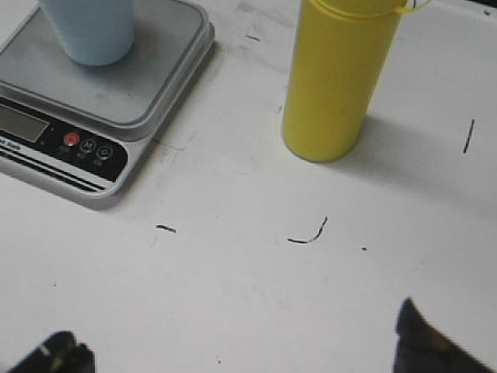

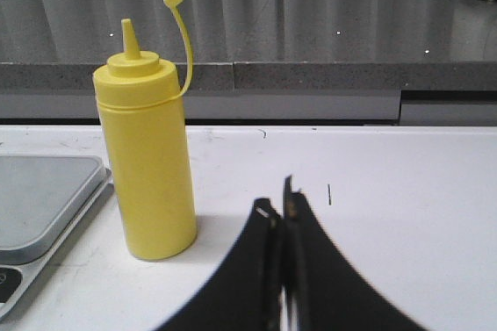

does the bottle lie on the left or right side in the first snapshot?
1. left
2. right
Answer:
2. right
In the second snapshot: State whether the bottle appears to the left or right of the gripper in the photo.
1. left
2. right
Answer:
1. left
